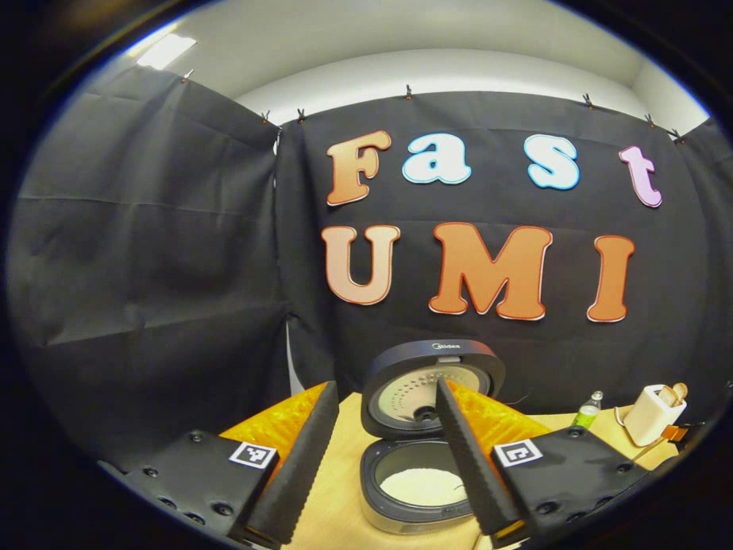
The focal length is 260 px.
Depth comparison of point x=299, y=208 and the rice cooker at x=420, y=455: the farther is point x=299, y=208.
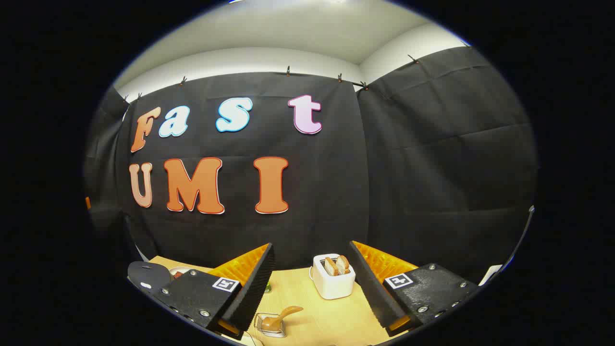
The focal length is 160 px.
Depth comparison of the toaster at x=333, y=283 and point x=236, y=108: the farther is point x=236, y=108.
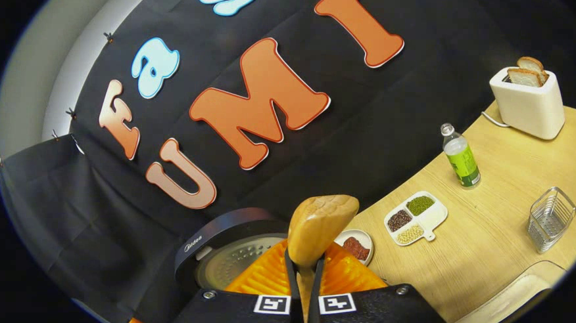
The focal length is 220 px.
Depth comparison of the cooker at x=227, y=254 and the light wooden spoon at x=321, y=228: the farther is the cooker.
